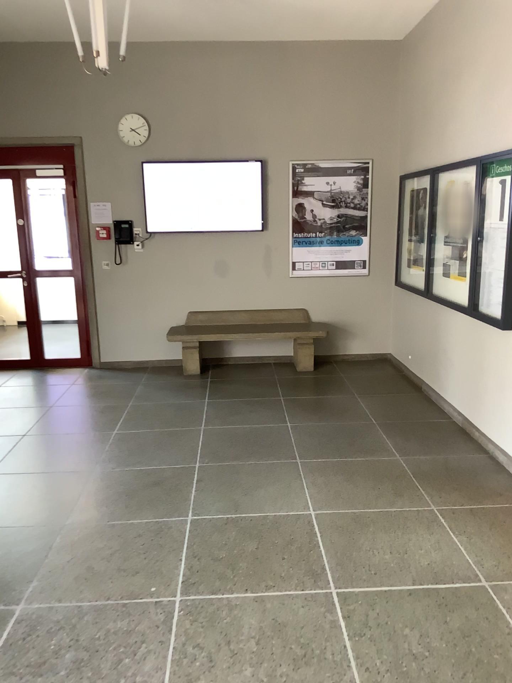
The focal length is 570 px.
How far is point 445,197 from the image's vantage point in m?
4.53

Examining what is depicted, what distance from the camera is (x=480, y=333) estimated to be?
4.11 metres

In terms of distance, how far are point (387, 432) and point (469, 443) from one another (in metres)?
0.58

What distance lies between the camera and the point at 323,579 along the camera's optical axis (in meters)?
2.60

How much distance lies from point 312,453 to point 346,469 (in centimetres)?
33

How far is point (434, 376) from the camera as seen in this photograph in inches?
192

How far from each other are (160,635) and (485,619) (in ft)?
4.35

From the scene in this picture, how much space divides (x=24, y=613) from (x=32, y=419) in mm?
2515

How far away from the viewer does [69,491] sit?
350 cm

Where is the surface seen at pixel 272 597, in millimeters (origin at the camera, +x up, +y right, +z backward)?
(-1145, 74, -2480)

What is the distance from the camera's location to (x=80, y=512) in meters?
3.25

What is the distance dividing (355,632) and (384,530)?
2.54 feet

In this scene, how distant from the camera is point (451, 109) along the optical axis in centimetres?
443

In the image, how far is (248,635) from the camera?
89.4 inches

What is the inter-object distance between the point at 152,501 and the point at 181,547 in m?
0.53

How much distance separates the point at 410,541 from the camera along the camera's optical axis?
288 centimetres

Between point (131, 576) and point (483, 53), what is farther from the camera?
point (483, 53)

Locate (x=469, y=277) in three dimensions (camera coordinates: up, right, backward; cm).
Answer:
(42, 159, -423)

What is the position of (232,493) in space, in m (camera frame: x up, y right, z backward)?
(-0.95, -0.14, -3.41)
